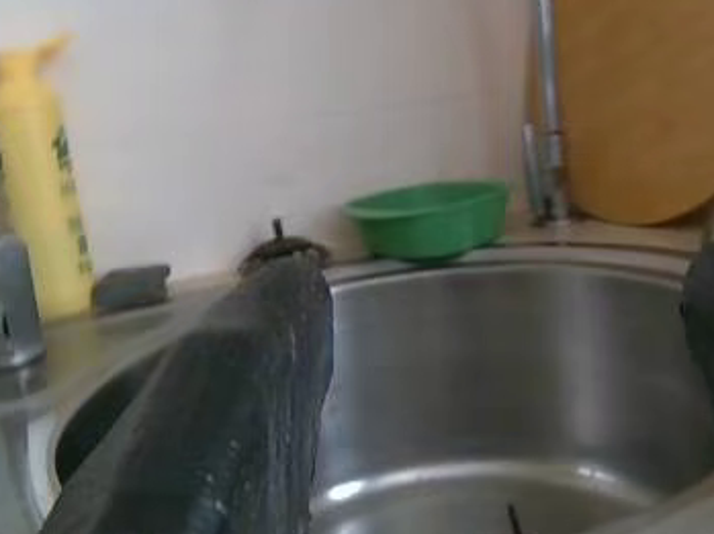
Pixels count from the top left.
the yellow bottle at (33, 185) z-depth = 58.3 cm
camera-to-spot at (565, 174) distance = 70.0 cm
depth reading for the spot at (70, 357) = 54.3 cm
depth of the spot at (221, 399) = 6.7 cm
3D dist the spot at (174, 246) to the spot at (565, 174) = 33.0 cm
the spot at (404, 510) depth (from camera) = 58.9 cm
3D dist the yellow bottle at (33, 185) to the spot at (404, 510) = 33.9 cm
